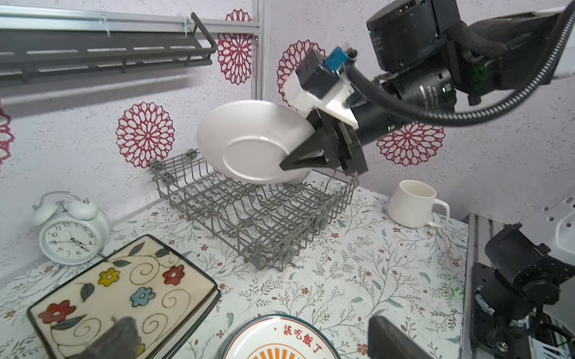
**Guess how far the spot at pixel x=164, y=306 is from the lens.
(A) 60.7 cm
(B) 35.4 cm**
(B) 35.4 cm

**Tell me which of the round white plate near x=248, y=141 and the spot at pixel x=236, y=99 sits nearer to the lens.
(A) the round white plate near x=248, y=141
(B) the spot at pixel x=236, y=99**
(A) the round white plate near x=248, y=141

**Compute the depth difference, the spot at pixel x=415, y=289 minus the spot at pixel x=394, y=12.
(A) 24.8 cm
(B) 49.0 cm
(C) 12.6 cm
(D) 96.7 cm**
(A) 24.8 cm

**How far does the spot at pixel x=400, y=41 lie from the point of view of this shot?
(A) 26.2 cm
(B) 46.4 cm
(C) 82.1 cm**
(A) 26.2 cm

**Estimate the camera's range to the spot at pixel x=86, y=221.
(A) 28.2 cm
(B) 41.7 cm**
(B) 41.7 cm

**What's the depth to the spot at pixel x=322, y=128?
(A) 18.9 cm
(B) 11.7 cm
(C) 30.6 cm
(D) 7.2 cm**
(C) 30.6 cm

